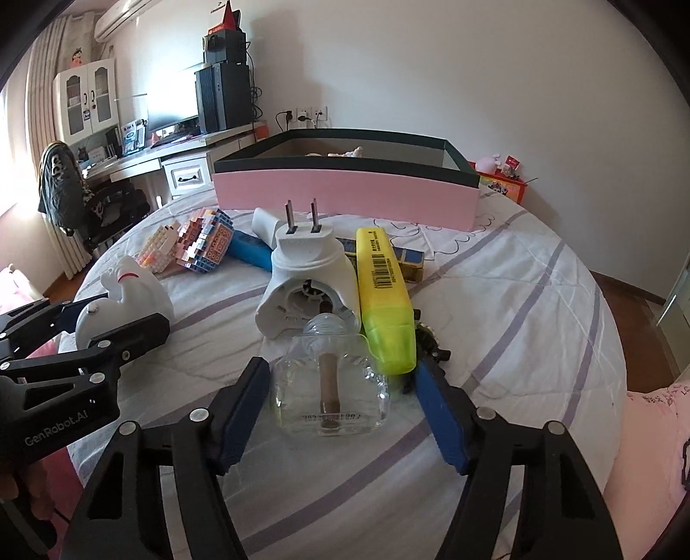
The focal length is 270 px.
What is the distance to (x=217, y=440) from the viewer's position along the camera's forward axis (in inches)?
2.45

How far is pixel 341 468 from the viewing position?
8.8 cm

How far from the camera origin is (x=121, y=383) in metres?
0.107

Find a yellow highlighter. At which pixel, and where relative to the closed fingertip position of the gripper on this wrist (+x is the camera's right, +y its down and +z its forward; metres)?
(384, 293), offset (0.021, -0.037, 0.005)

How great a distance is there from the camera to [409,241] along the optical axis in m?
0.216

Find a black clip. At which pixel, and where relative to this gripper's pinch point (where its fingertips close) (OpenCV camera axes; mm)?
[431,345], offset (44, -12, -6)

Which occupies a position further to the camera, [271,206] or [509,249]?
[271,206]

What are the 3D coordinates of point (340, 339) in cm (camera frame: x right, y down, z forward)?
(0.0, 1.9, 11.5)

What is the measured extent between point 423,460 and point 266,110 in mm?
1650

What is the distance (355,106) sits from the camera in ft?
3.709

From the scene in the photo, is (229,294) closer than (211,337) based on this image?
No

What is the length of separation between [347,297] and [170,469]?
0.120 metres

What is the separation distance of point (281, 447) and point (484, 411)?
0.079 metres

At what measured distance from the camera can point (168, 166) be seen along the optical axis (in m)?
0.957

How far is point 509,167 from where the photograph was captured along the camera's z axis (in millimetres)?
1070

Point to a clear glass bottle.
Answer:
[330, 388]

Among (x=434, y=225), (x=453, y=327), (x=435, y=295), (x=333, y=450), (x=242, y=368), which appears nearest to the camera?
(x=333, y=450)

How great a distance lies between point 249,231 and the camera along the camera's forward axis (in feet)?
0.747

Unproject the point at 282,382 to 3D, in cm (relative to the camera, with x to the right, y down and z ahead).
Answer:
(-2.3, 3.5, 10.1)

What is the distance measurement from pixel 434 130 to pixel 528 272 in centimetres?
130.4
